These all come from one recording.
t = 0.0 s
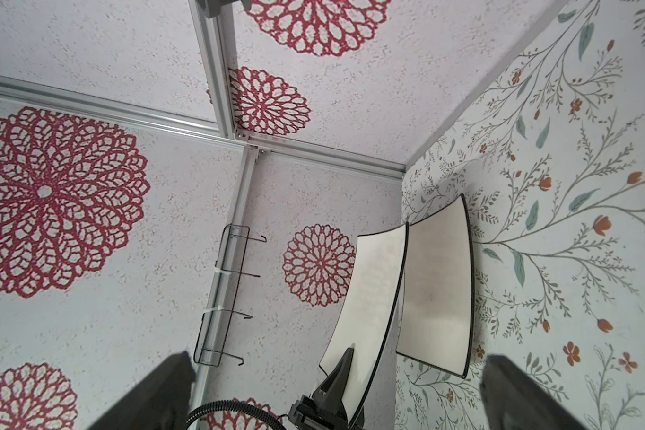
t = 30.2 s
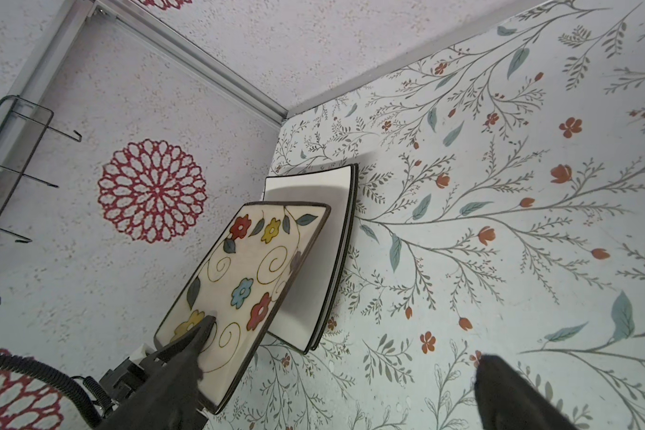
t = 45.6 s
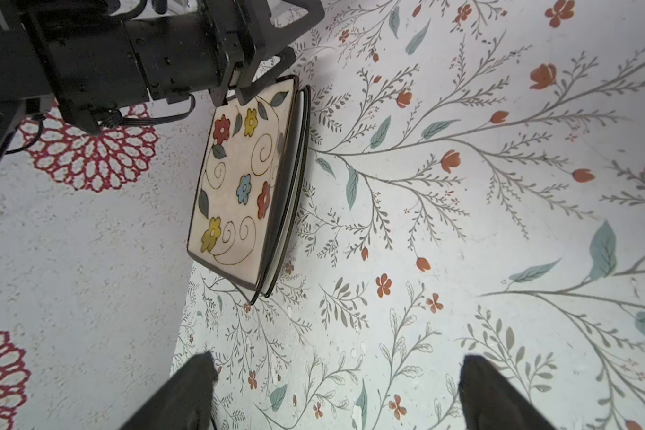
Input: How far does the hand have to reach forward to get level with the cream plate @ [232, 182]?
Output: 0.310 metres
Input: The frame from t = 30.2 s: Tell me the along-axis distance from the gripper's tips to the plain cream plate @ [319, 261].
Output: 0.248 metres
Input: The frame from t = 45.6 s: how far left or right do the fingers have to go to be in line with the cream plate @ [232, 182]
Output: left: 0.133 metres
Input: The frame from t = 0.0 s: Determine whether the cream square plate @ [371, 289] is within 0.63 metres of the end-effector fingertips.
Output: yes
